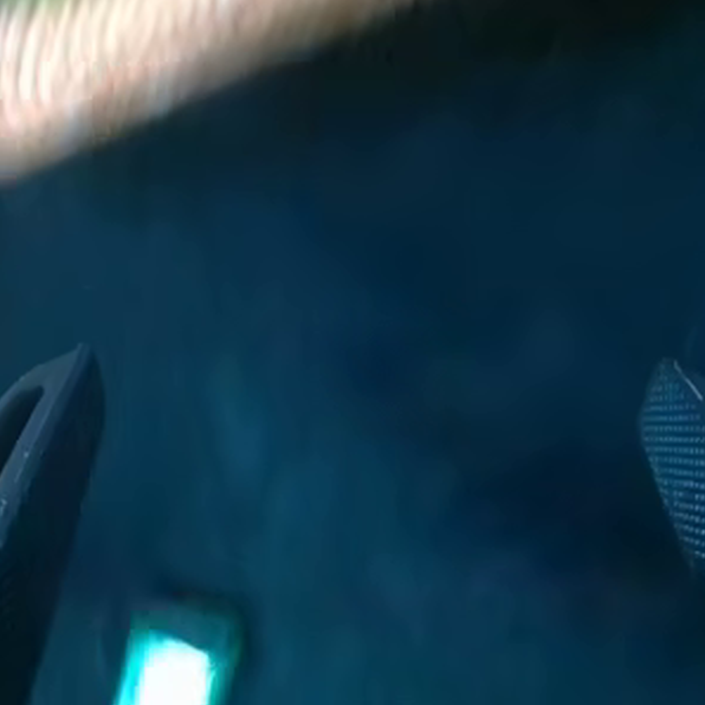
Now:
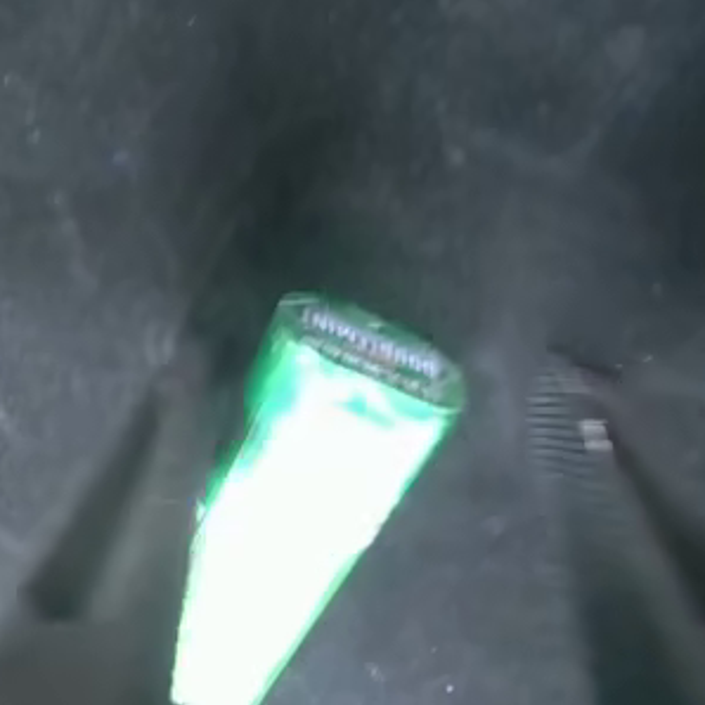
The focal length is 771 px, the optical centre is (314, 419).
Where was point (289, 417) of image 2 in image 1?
[144, 669]
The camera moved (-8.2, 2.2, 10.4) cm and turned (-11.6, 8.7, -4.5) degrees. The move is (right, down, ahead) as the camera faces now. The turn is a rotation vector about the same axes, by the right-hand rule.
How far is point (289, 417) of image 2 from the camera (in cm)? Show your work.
Match in image 1: (144, 669)
Lens distortion: small
Corrected for the turn = (144, 669) rotated by (11.6, -8.7, 4.5) degrees = (13, 494)
Disparity in x = 13 − 289 = -276 px
Pixels from centre = 13 − 314 = -301 px
Depth = (focal length × move right − pixels from centre × move ahead) ÷ disparity = (771 × (-8.2) − (-301) × 10.4) ÷ (-276) = (-6322.2 − (-3130.4)) ÷ (-276) = -3191.8 ÷ (-276) = 11.6 cm
